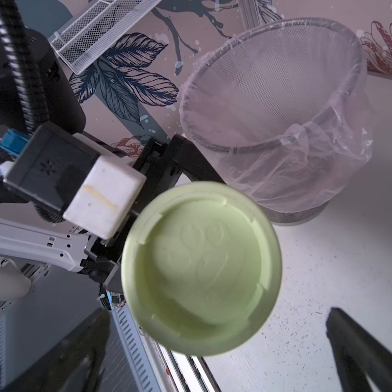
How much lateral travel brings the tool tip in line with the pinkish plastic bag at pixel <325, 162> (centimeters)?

right: 12.7 cm

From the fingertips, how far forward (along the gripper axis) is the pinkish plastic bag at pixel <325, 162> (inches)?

7.4 in

